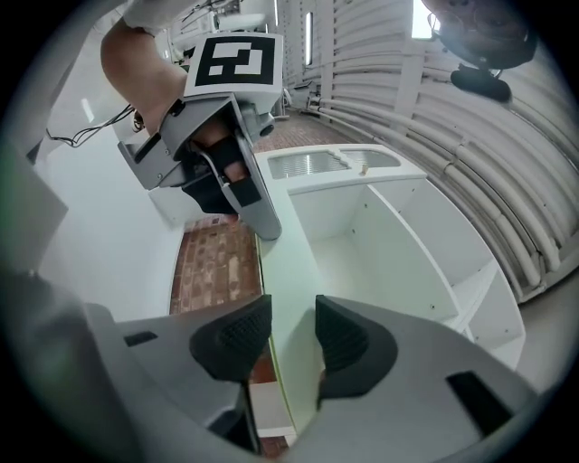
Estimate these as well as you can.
Query: Is the distance from the camera to the point at x=275, y=316 smaller than the distance from the camera to the board at x=298, y=271?
Result: Yes.
Query: Is the distance from the camera to the point at x=234, y=281 smaller than the distance from the camera to the point at x=226, y=241?
Result: Yes.
Query: Is the distance from the camera to the point at x=396, y=174 smaller than the distance from the camera to the point at x=326, y=303?
Result: No.
Query: Is the distance from the camera to the point at x=175, y=301 smaller than the distance from the camera to the point at x=314, y=315?
Result: No.
Query: From the board at x=298, y=271, how far is the point at x=234, y=281?
Result: About 48.7 cm.
Query: Any idea how far the point at x=326, y=303 is from the point at x=175, y=301?
Result: About 69.3 cm.
